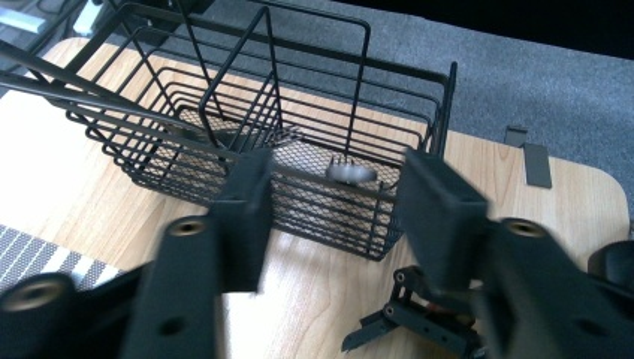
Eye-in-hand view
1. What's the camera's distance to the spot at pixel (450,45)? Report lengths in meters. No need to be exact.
Its depth is about 1.30 m.
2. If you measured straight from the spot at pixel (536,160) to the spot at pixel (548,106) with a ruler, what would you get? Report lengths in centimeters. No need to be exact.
Somewhere around 111 cm.
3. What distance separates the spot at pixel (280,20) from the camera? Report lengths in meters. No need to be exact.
About 1.34 m.
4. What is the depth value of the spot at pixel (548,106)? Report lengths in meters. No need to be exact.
Estimated at 1.17 m.
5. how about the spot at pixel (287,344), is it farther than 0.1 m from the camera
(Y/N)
Y
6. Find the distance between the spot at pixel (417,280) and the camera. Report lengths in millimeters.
The camera is 189 mm from the spot at pixel (417,280).
